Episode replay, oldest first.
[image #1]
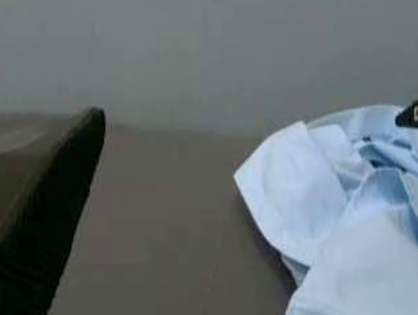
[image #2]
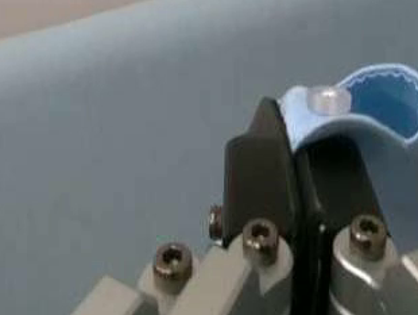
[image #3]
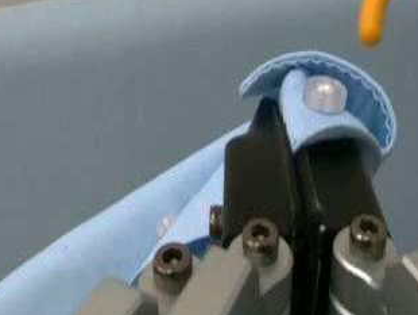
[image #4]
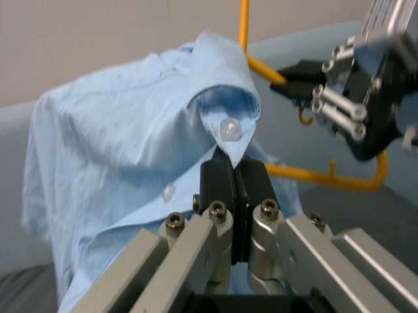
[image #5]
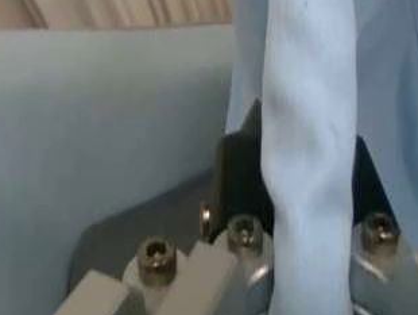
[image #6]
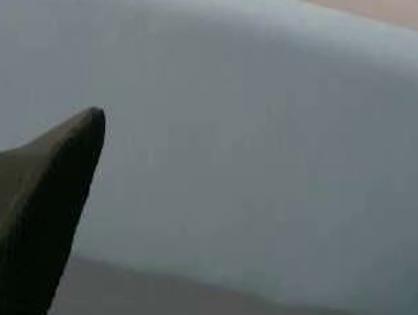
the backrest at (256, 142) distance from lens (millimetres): 702
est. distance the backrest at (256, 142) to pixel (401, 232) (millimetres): 272
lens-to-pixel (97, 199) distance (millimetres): 727
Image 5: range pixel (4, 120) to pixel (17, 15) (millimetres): 591
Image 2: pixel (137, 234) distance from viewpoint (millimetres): 580
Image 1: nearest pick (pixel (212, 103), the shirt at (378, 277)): shirt at (378, 277)
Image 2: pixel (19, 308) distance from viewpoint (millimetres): 637
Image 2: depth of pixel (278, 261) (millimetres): 94
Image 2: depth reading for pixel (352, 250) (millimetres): 93
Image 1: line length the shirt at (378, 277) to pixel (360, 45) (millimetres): 456
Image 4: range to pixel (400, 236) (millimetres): 471
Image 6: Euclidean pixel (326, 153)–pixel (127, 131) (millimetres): 322
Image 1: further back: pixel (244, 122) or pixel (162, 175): pixel (244, 122)
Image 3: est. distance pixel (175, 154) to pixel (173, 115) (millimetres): 39
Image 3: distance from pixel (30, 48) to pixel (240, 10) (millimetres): 252
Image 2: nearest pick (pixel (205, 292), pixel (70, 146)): pixel (205, 292)
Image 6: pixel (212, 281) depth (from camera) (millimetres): 751
